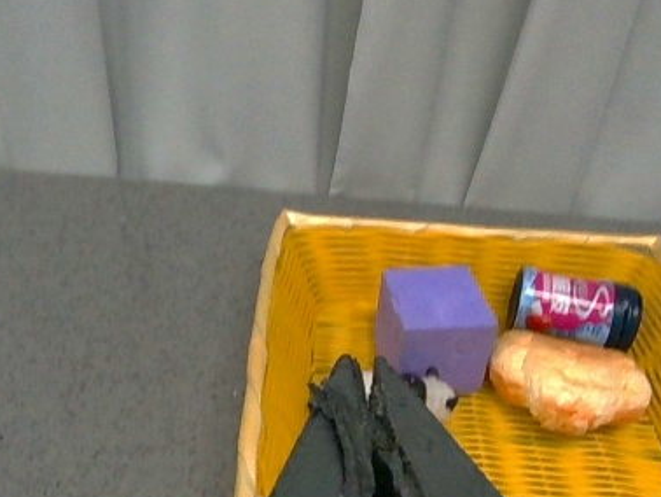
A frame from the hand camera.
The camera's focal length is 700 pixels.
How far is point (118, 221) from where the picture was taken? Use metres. I'd say 0.589 m.
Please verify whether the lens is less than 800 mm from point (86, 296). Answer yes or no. yes
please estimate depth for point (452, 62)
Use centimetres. Point (452, 62) sits about 58.1 cm away.
